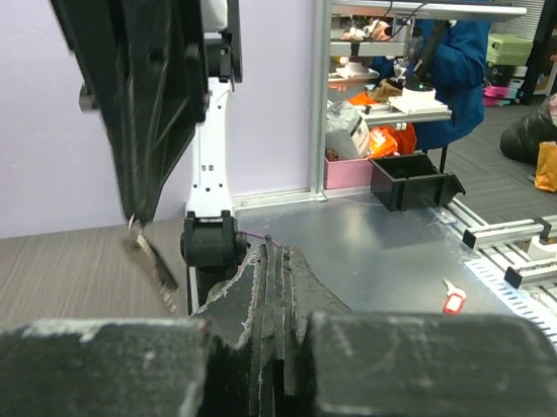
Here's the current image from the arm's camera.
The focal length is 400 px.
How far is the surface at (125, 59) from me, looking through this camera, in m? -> Approx. 0.191 m.
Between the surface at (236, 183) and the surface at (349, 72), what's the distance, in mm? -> Approx. 1216 mm.
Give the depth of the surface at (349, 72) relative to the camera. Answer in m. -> Approx. 1.852 m.
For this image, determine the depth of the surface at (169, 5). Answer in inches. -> Approx. 7.2 in.
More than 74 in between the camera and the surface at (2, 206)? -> Nope.
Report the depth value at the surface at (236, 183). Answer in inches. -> Approx. 34.5 in.
